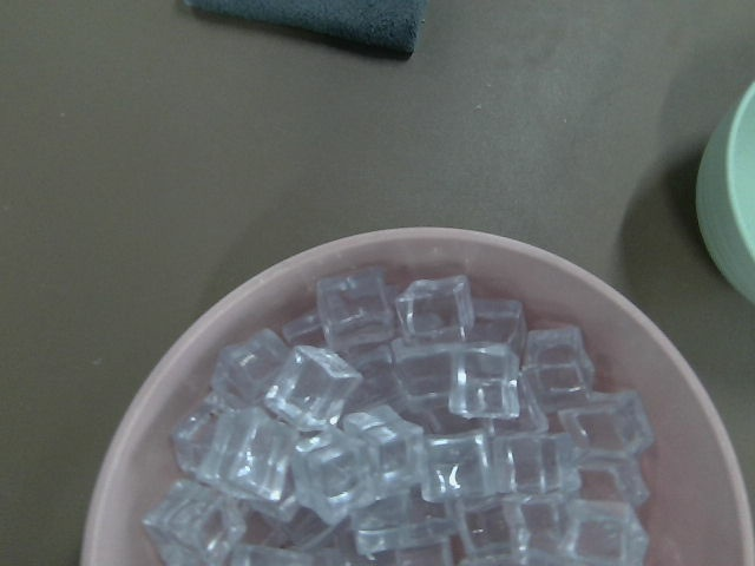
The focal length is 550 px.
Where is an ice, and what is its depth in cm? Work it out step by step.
Position in the image: (313, 383)
Edge pixels: (291, 424), (334, 352)
Apparent size = √((334 - 291)² + (424 - 352)²) = 84 px
True size ≈ 2.9 cm
Distance from the camera = focal length · true size / apparent size = 550 · 2.9 / 84 = 19.0 cm
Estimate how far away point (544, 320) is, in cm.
20.4
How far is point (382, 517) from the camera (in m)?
0.196
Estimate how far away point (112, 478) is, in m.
0.157
